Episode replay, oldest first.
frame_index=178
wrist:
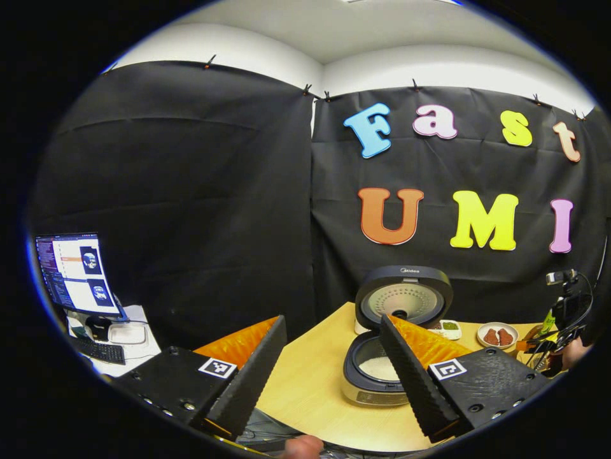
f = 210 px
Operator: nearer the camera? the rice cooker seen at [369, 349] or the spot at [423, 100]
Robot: rice cooker seen at [369, 349]
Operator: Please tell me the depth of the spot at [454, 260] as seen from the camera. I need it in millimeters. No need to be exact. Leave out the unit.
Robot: 697
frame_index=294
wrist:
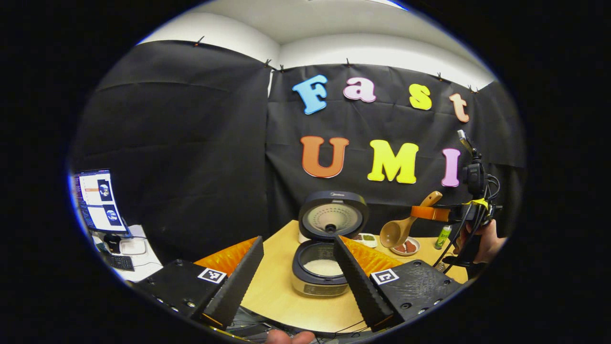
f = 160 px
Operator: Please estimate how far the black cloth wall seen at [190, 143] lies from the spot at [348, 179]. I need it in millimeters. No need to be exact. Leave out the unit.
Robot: 937
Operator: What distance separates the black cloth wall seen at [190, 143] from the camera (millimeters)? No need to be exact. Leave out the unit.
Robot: 613
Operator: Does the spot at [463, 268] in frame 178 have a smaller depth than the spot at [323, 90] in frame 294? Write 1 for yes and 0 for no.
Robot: 1
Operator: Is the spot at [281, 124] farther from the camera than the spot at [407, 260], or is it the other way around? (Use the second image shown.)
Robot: spot at [281, 124]
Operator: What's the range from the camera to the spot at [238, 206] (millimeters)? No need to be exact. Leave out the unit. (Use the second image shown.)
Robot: 895
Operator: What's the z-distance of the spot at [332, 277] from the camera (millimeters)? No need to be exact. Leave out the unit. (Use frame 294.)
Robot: 305
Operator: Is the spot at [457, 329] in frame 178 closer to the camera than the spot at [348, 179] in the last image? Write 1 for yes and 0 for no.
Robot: 1
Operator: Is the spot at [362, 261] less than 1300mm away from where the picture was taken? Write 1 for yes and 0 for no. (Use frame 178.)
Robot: 1
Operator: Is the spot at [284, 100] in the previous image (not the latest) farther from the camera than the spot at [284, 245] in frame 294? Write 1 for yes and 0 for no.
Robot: 1
